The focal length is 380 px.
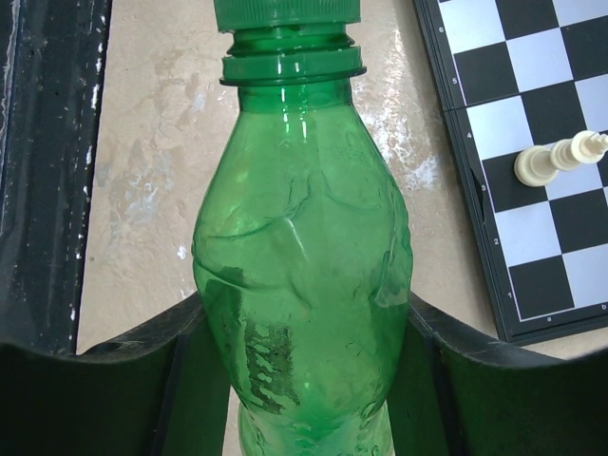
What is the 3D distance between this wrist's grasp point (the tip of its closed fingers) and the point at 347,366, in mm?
63

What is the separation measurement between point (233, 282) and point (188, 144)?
21.1cm

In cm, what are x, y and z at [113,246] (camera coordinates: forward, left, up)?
(26.9, 14.3, -0.9)

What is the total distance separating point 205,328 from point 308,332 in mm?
30

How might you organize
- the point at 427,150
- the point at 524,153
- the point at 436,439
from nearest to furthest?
the point at 436,439 < the point at 524,153 < the point at 427,150

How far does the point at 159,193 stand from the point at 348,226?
223 mm

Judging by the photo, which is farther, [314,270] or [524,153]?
[524,153]

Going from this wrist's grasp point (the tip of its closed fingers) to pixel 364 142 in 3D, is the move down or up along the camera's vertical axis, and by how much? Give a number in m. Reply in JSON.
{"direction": "up", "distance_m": 0.039}

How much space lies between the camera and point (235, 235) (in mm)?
82

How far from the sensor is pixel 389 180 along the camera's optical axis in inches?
3.57

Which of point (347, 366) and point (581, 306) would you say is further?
point (581, 306)

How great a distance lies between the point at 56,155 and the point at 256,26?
0.872 feet

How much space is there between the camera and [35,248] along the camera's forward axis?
0.875ft

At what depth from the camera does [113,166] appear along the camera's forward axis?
10.64 inches

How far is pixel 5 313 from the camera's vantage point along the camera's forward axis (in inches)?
10.43

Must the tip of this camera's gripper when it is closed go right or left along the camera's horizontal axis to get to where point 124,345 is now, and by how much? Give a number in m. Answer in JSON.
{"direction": "left", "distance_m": 0.038}

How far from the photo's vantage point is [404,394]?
0.101 metres

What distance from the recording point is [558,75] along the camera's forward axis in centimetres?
23.9

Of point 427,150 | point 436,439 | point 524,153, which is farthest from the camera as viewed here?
point 427,150

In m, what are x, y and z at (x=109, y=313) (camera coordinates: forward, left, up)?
(0.268, 0.146, -0.058)

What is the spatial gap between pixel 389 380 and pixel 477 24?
0.243 metres

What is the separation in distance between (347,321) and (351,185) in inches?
1.21

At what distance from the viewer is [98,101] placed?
270mm

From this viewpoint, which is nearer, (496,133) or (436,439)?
(436,439)

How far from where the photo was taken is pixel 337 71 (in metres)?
0.073

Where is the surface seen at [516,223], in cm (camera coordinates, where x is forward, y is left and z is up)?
(23.8, -13.1, 0.7)

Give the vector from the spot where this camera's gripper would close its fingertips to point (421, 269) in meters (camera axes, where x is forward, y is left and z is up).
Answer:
(0.110, -0.078, -0.007)
